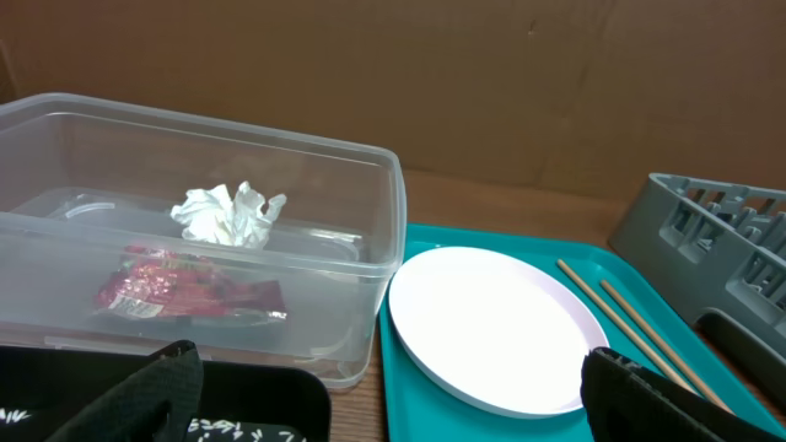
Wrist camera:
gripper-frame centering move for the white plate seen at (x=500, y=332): 0.090 meters right, then 0.160 meters down
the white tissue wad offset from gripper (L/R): 0.137 meters left
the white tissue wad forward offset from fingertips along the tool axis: 0.224 meters
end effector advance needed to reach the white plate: 0.193 meters
